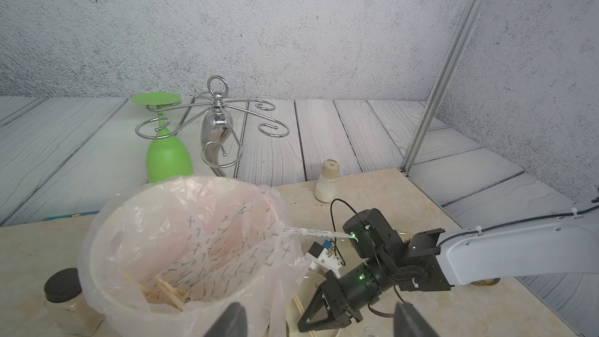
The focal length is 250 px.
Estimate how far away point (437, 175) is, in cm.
91.0
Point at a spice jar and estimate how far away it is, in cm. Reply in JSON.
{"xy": [78, 320], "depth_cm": 36.2}
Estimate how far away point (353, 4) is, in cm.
60.0
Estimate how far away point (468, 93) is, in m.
0.798
